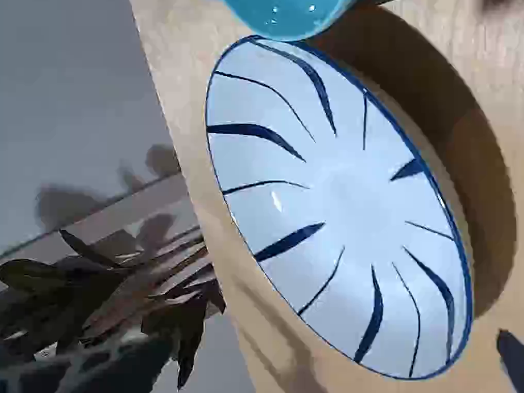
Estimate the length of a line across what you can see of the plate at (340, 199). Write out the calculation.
True span ≈ 18.9 cm
Edges: (236, 43), (450, 365)
Span in the image = √((450 - 236)² + (365 - 43)²) = 387 px
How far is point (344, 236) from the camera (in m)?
0.31
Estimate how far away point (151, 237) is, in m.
1.59
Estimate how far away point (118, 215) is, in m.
1.59
